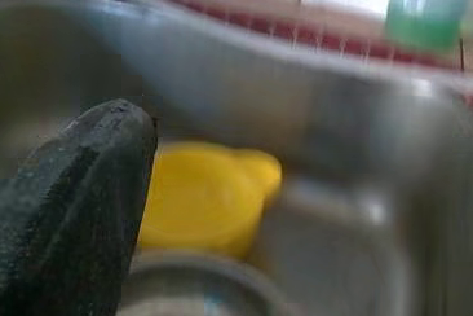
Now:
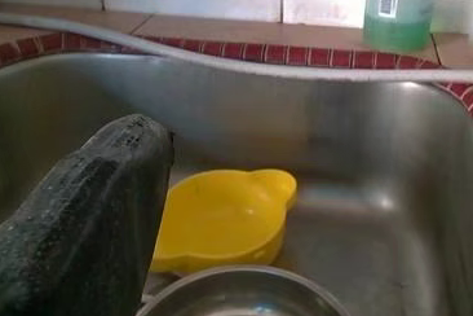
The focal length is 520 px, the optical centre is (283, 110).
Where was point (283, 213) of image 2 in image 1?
[260, 203]
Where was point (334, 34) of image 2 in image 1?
[353, 16]
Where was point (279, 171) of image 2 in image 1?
[267, 155]
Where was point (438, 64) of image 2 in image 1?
[461, 68]
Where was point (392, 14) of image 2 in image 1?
[419, 5]
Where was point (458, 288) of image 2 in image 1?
out of view
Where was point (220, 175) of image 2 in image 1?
[201, 151]
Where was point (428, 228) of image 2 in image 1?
[417, 249]
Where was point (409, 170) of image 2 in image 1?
[408, 181]
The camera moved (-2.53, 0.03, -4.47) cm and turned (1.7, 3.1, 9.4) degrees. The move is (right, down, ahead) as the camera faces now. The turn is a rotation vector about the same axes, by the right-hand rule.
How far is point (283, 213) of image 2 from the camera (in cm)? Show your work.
Same point in image 1: (260, 203)
Lens distortion: small
Without the rotation = (260, 203) rotated by (-1.7, -3.1, -9.4) degrees = (249, 224)
Disparity in x = 249 − 283 = -34 px
Pixels from centre = 249 − 283 = -34 px
Depth = (focal length × move right − pixels from centre × move ahead) / disparity = (520 × (-2.53) − (-34) × (-4.47)) / (-34) = (-1315.6 − 151.98) / (-34) = -1467.58 / (-34) = 43.2 cm
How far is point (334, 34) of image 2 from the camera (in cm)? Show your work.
Same point in image 1: (353, 16)
Lens distortion: small
Without the rotation = (353, 16) rotated by (-1.7, -3.1, -9.4) degrees = (310, 24)
Disparity in x = 310 − 334 = -24 px
Pixels from centre = 310 − 283 = 27 px
Depth = (focal length × move right − pixels from centre × move ahead) / disparity = (520 × (-2.53) − 27 × (-4.47)) / (-24) = (-1315.6 − (-120.69)) / (-24) = -1194.91 / (-24) = 49.8 cm
